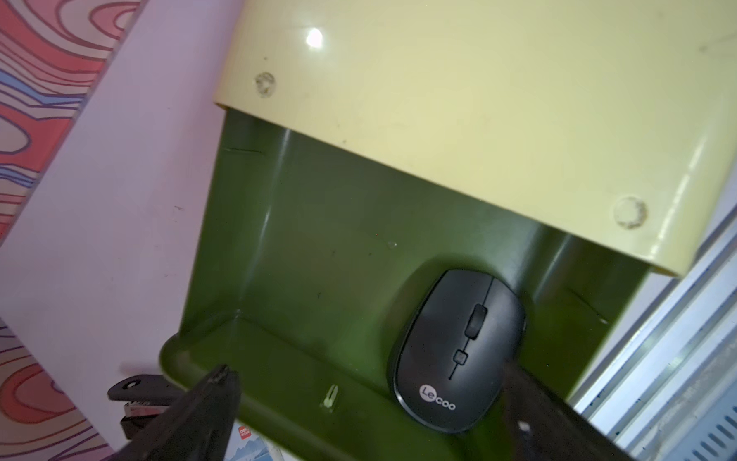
> From the camera, how far is the spot at pixel [409, 77]?
~10.0 cm
> Estimate how far the spot at pixel [447, 293] lies from the spot at pixel [198, 302] in the physical scene.
~14.6 cm
> is the spot at pixel [447, 293] more distant from the lens than the spot at pixel [128, 1]
Reply YES or NO.
NO
